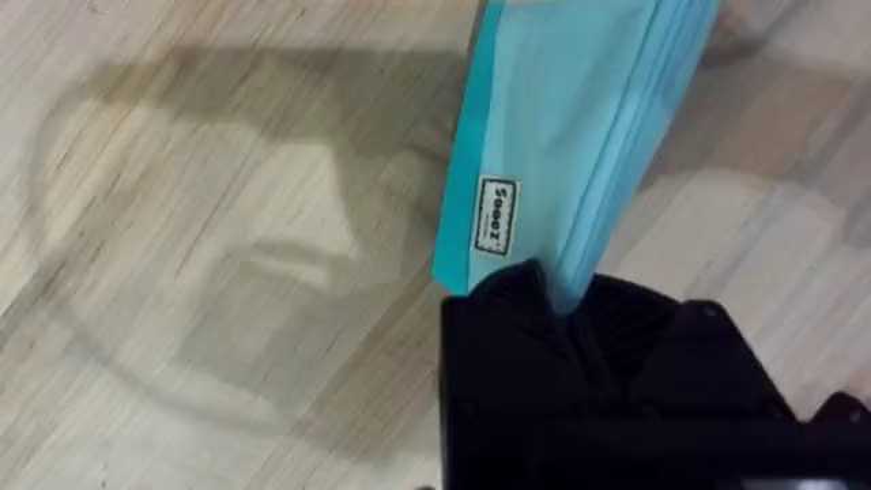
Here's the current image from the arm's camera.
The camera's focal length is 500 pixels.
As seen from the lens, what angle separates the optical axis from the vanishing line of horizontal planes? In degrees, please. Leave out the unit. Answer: 72
